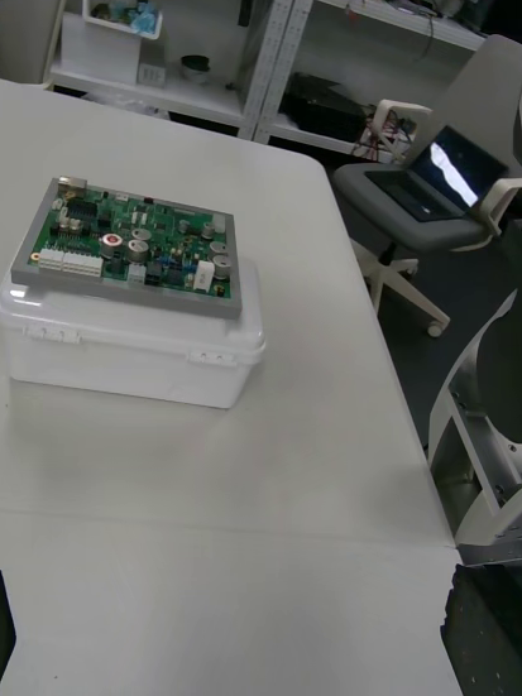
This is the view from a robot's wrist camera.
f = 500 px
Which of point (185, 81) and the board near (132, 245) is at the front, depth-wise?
the board near (132, 245)
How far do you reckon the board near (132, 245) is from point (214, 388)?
0.17 meters
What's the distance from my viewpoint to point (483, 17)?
2.57 meters
